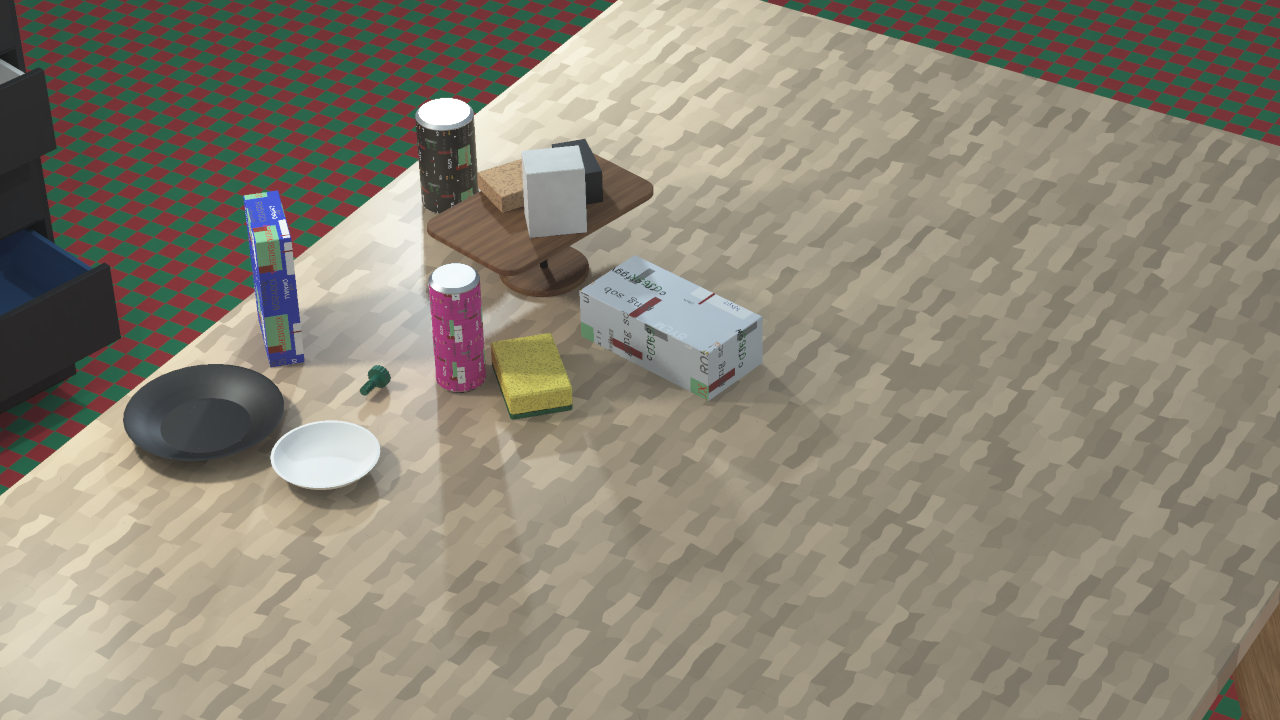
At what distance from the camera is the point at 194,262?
474.9 cm

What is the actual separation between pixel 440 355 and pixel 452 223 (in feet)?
0.627

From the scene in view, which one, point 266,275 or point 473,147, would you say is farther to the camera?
point 473,147

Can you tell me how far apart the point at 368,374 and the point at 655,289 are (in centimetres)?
31.7

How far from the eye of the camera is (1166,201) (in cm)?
332.2

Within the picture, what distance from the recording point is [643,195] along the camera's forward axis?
3193 millimetres

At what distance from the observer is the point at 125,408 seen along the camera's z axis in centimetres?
300.8

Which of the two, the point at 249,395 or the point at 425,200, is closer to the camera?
the point at 249,395

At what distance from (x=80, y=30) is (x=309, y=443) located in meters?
2.589

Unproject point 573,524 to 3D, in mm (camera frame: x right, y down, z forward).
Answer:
(-66, 163, 2876)

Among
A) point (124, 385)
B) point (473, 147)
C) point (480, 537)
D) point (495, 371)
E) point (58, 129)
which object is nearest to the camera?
point (480, 537)

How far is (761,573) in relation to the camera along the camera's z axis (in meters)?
2.810

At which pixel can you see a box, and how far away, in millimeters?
(671, 327), 3037 millimeters

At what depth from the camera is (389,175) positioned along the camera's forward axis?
194.87 inches

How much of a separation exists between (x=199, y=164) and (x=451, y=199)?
5.815 ft

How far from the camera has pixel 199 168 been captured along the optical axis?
4.980 meters

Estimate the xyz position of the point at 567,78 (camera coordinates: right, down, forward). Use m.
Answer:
(-0.089, -0.346, 3.571)

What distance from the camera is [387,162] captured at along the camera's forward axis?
4.983 meters
